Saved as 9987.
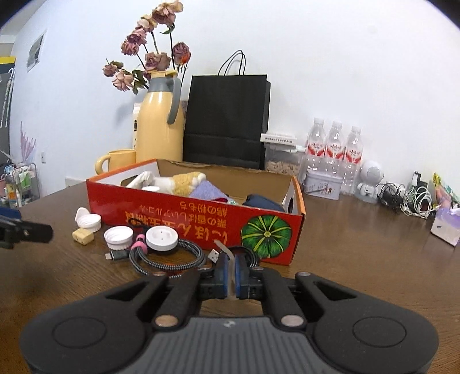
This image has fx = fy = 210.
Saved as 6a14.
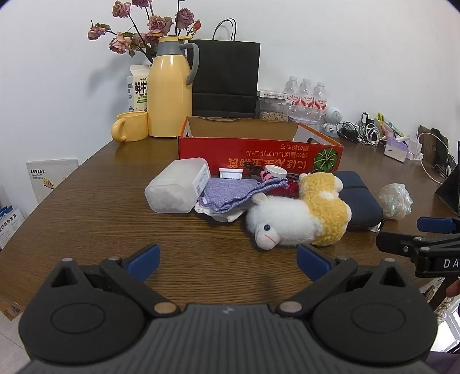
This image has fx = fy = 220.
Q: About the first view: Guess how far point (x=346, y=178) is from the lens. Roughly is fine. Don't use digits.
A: Sixty centimetres.
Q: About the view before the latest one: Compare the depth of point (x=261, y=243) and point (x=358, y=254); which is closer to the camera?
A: Point (x=261, y=243).
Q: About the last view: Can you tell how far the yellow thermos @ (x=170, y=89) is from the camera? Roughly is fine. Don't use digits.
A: Fifty-three centimetres.
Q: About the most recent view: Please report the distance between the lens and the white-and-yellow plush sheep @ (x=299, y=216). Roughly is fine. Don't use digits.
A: Twenty-one centimetres.
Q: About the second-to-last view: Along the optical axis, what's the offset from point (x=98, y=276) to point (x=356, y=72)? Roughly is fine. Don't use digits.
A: Thirty-two centimetres.
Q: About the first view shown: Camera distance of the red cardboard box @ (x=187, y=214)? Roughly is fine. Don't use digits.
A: Twenty-six centimetres.
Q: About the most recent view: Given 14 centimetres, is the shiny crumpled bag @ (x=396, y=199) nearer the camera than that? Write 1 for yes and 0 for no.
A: 0
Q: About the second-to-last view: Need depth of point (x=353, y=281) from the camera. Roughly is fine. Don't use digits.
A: Twenty-three centimetres.
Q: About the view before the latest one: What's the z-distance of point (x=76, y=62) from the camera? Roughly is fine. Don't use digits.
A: Seventy-nine centimetres.
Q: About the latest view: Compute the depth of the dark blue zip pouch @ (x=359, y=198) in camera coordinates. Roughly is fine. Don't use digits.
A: Twenty-eight centimetres.
